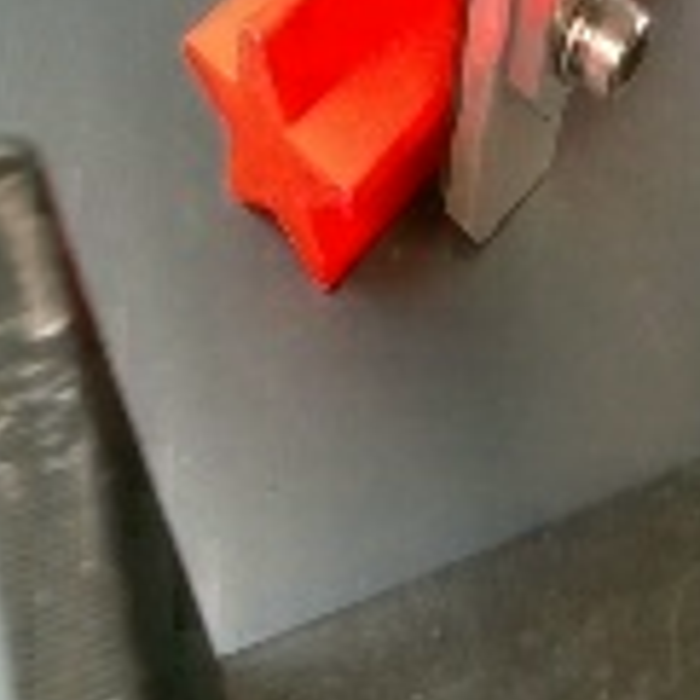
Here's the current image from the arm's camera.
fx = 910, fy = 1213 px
Operator: The spot at (645, 211) is how far from the camera?
(a) 0.14 meters
(b) 0.04 meters
(c) 0.08 meters
Robot: (a)
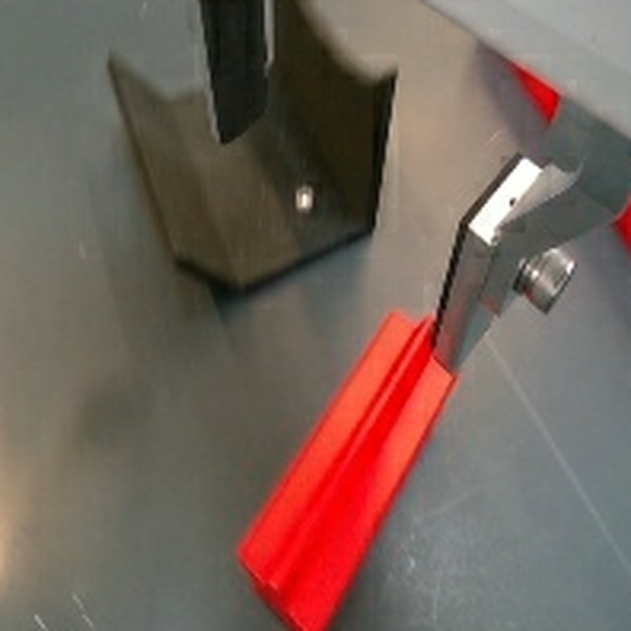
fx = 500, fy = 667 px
Operator: The spot at (431, 167) is how far from the camera?
(a) 0.29 meters
(b) 0.20 meters
(c) 0.60 meters
(d) 0.42 meters
Robot: (a)
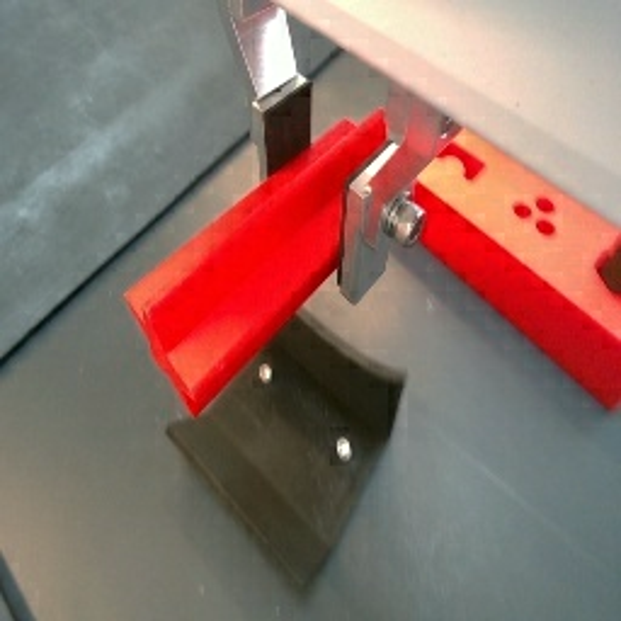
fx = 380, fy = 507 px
Operator: The spot at (498, 221) is how far from the camera?
(a) 0.31 meters
(b) 0.90 meters
(c) 0.18 meters
(d) 0.52 meters
Robot: (a)
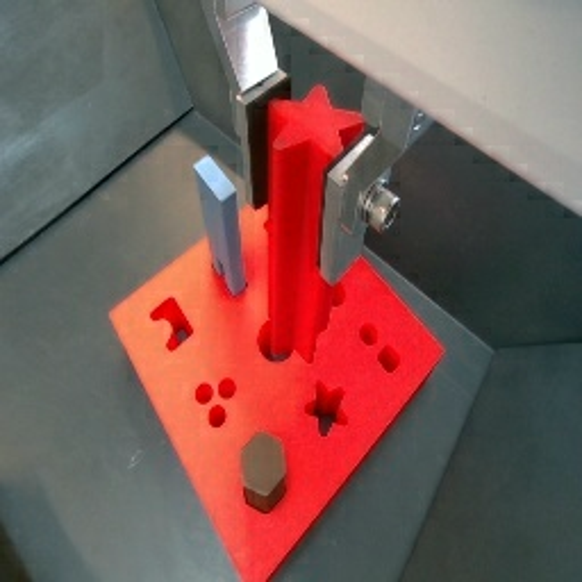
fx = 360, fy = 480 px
Operator: The spot at (73, 223) is how far from the camera?
(a) 0.45 meters
(b) 2.02 meters
(c) 4.26 meters
(d) 0.96 meters
Robot: (a)
